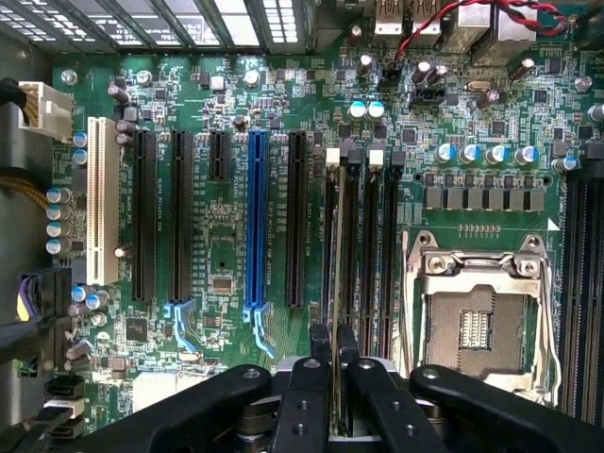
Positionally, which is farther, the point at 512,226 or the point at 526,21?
the point at 512,226

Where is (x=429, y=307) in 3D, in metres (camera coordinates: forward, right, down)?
(0.192, 0.067, 0.040)

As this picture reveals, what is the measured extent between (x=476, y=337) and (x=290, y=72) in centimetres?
17.0

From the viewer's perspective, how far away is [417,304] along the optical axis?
0.193m

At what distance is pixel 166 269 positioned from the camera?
0.659 feet

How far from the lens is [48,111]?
0.180 m

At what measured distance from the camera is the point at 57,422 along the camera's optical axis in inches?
7.49

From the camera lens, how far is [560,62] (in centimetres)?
18.8

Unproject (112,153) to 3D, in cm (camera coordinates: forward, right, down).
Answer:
(19.1, -9.8, -4.0)

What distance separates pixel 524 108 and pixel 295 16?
125 mm

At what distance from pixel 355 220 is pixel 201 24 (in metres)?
0.119

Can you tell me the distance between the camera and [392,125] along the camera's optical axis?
0.193 metres

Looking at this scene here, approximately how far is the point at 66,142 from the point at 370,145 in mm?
162

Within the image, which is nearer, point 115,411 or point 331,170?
point 331,170

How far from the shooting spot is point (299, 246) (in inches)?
7.42

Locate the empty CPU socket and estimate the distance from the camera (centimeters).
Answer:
[477,312], 19.2 centimeters

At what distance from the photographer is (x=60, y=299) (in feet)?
0.637

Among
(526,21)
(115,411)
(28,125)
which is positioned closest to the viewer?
(526,21)

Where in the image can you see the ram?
[338,247]
